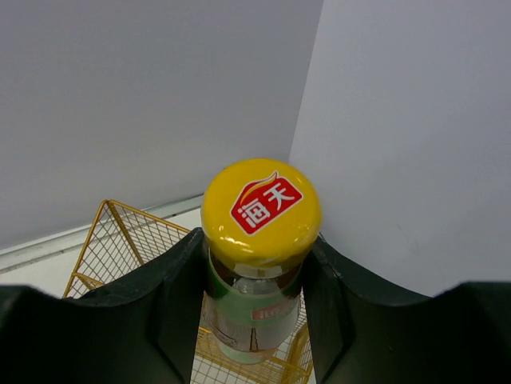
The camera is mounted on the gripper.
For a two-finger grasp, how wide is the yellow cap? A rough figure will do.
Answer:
4 cm.
